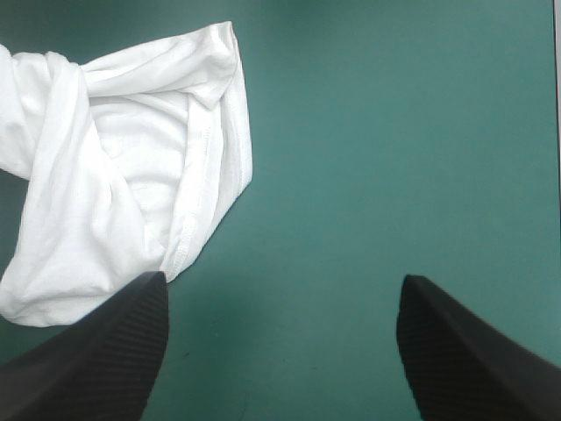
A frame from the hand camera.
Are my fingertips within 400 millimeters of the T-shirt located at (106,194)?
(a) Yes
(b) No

(a)

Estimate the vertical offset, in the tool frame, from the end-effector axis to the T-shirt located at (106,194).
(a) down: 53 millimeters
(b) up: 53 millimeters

(a)

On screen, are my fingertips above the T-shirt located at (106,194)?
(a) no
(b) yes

(a)

